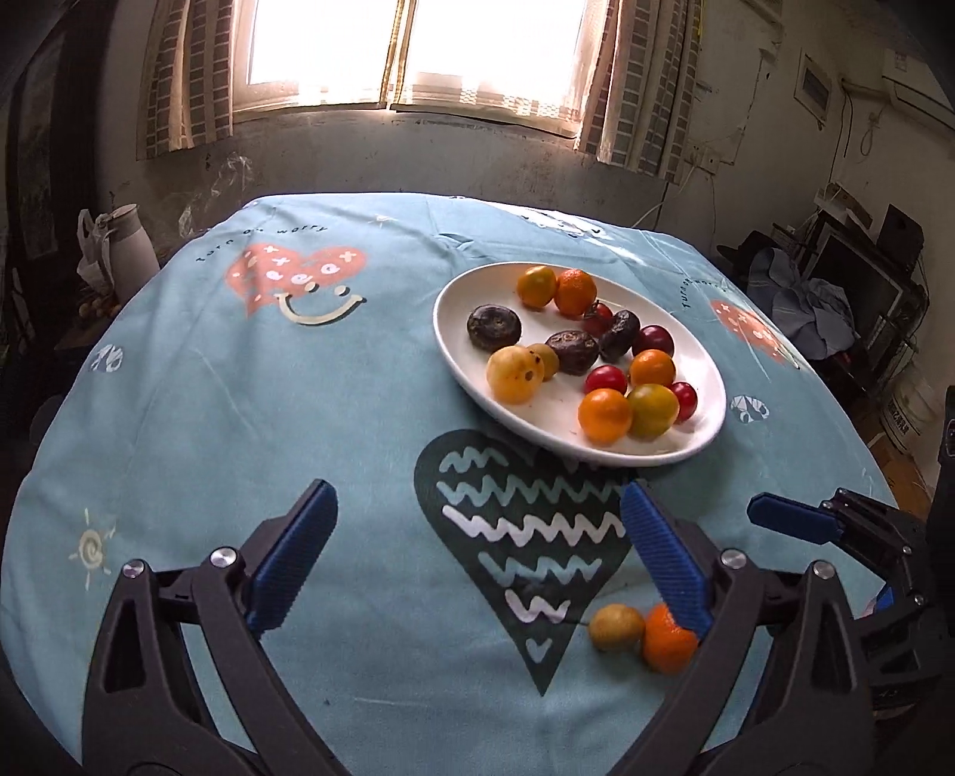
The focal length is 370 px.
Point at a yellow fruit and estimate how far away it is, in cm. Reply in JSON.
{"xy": [515, 373], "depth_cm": 23.4}
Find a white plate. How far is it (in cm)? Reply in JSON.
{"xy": [476, 284], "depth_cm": 33.3}
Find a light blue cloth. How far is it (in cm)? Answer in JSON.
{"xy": [207, 407], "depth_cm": 19.6}
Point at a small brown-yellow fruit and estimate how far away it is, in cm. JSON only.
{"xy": [615, 628], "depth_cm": 13.5}
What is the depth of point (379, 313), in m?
0.30
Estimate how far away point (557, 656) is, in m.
0.14
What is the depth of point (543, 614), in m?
0.16
